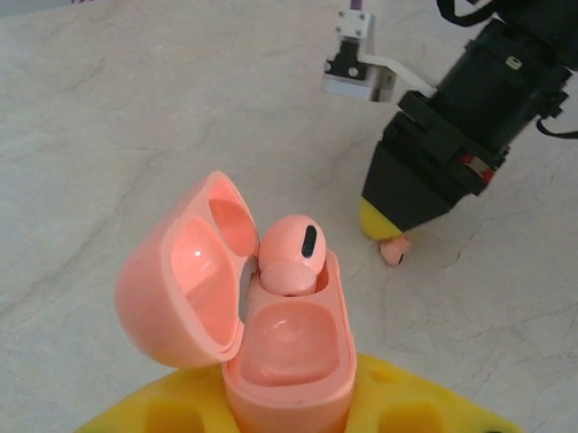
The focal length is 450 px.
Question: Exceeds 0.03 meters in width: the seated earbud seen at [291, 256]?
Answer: no

